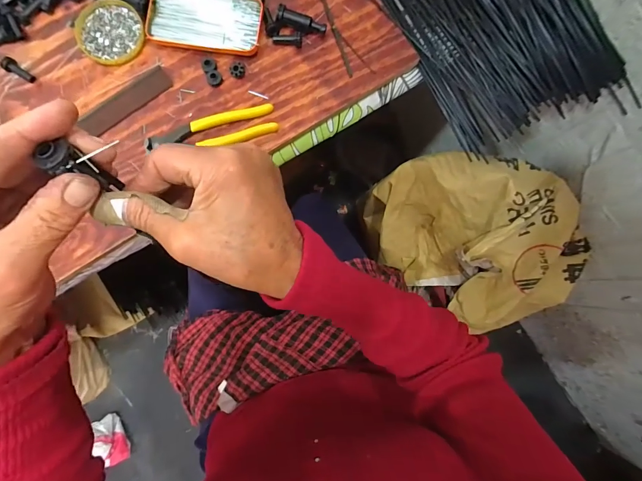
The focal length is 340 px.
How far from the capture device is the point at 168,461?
1.146m

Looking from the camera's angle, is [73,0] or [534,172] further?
[534,172]

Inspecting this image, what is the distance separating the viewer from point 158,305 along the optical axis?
112.7cm

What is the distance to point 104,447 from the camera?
3.399 ft

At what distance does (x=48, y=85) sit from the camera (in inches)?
17.89

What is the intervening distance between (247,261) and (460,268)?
62.6 centimetres

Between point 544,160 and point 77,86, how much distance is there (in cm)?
78.7

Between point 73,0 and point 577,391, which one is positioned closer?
point 73,0

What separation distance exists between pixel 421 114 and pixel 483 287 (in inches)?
22.61

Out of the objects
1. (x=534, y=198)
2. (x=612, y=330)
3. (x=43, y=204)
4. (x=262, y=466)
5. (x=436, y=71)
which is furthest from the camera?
(x=612, y=330)

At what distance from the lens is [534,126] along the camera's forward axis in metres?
0.685

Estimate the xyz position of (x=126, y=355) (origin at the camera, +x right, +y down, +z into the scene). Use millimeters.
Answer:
(-676, 400, 1184)

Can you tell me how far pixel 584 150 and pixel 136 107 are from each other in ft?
2.331

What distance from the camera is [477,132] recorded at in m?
0.487

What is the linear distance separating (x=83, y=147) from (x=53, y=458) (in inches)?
9.86

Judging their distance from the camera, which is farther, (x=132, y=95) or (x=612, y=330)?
(x=612, y=330)

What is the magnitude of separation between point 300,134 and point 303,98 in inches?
1.93

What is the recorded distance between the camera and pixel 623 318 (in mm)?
757

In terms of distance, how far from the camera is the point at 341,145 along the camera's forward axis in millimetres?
1225

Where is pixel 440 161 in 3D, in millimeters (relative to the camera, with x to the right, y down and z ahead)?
(228, -151, 654)

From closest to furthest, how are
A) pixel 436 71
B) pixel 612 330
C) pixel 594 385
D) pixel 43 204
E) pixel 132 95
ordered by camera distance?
pixel 43 204 < pixel 132 95 < pixel 436 71 < pixel 612 330 < pixel 594 385

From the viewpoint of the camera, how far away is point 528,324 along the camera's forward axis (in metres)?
1.129

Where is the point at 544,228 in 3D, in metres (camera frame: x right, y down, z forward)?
(0.430, -0.023, 0.661)
